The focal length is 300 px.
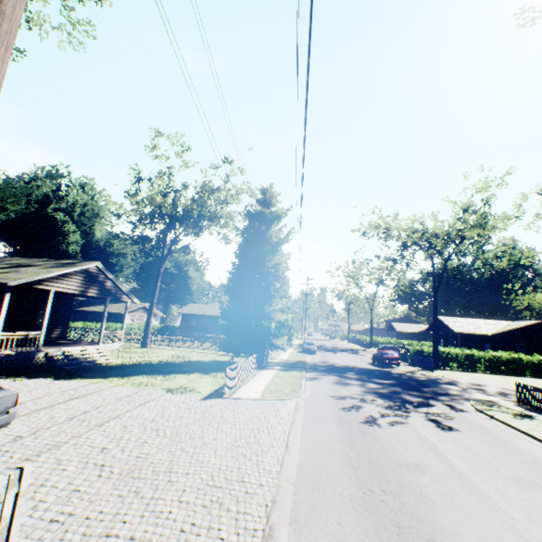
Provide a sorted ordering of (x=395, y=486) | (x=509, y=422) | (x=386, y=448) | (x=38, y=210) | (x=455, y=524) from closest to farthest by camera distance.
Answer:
(x=455, y=524)
(x=395, y=486)
(x=386, y=448)
(x=509, y=422)
(x=38, y=210)

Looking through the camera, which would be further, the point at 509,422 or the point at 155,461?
the point at 509,422

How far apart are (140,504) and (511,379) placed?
3579 cm

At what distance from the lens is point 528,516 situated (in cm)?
601

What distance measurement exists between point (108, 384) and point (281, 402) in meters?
8.52

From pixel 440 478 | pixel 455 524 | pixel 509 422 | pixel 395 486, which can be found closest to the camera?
pixel 455 524

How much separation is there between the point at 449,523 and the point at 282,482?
10.8 ft

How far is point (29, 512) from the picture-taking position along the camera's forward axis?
16.8 ft

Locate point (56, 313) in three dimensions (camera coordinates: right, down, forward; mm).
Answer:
(-17010, 3381, 23763)

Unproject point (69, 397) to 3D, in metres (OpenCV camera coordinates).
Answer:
(-8.05, 5.05, 12.04)

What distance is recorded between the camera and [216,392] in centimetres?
1463

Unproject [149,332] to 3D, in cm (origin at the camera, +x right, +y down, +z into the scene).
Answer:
(-1302, 658, 3209)

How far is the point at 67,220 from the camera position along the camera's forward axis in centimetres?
4767

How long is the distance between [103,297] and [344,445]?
66.7 ft

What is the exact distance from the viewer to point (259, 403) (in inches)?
510

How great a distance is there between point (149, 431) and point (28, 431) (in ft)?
10.5

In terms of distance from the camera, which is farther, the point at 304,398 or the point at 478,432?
the point at 304,398

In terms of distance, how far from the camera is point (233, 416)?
10.9 meters

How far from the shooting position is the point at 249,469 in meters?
7.05

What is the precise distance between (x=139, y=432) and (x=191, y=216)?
1189 inches

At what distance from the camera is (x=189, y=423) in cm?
997

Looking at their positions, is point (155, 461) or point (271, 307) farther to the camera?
point (271, 307)

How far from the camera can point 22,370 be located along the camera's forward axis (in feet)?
52.6
